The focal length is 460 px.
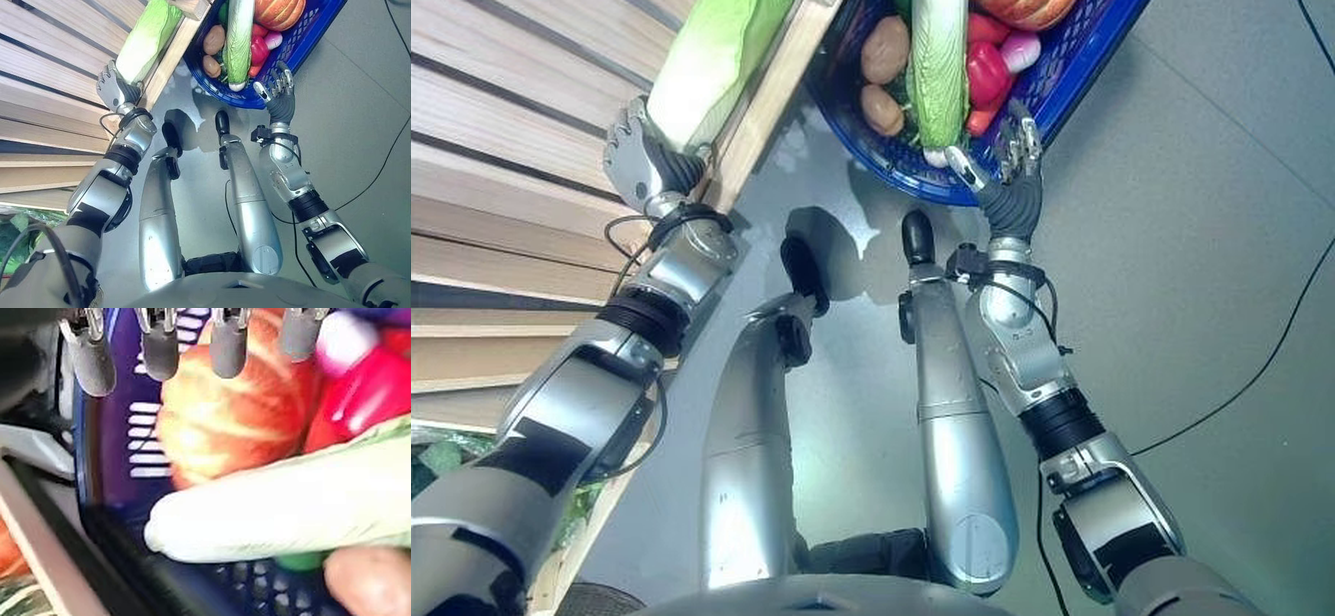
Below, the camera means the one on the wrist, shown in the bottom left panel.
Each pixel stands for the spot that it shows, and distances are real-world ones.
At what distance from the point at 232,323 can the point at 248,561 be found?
34.1 centimetres

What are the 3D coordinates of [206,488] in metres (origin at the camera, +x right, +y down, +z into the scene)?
(0.001, 0.025, 0.430)

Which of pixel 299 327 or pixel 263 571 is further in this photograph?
pixel 263 571

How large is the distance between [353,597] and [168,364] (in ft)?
0.986

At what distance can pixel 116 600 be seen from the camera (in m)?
0.396

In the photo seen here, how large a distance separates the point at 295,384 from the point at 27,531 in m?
0.295

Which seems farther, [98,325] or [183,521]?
[183,521]

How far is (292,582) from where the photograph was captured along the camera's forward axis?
17.59 inches

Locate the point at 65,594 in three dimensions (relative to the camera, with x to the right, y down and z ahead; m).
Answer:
(-0.115, 0.108, 0.372)

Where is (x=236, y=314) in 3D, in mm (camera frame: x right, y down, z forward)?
(10, -49, 161)

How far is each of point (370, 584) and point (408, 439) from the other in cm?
12.3

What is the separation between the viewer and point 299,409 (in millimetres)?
452

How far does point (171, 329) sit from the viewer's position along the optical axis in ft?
0.544

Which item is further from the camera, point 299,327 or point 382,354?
point 382,354

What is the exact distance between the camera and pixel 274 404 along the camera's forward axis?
44.7cm

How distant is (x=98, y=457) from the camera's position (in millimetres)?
519

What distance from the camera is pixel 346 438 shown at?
0.417m

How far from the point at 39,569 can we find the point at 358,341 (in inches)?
13.31

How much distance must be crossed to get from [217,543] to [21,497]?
0.244 metres

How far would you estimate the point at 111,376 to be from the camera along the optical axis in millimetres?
171

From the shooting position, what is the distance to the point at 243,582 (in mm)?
455
